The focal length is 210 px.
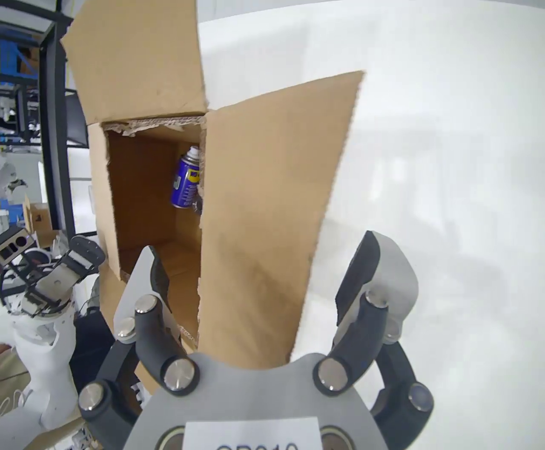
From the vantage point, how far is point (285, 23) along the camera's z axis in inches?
10.03

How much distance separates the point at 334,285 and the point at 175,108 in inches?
10.54

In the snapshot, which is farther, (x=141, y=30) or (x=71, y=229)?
(x=71, y=229)

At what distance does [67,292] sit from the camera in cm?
32.5

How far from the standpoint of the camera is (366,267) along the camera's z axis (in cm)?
8.4

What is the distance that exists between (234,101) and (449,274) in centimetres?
36.7

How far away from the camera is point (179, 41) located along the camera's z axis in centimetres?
12.7

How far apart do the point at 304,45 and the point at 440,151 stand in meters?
0.202

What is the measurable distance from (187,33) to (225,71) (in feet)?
0.804

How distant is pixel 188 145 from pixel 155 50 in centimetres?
27.6

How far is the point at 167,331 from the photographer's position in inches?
2.97

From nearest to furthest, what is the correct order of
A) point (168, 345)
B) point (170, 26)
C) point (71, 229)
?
point (168, 345), point (170, 26), point (71, 229)

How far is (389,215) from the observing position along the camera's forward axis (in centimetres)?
22.4

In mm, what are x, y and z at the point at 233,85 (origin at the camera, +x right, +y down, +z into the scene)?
(-53, -218, 326)

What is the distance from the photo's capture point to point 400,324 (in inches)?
2.95

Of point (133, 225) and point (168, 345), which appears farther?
point (133, 225)

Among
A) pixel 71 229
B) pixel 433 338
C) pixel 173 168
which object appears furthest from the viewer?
pixel 71 229

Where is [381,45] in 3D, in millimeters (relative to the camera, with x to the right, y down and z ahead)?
(120, -181, 199)

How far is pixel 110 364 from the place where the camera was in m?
0.067

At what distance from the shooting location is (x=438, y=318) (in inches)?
8.30

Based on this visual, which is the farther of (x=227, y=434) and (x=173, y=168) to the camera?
(x=173, y=168)

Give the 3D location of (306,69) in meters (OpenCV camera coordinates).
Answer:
(0.050, -0.190, 0.251)

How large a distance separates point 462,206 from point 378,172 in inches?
3.28
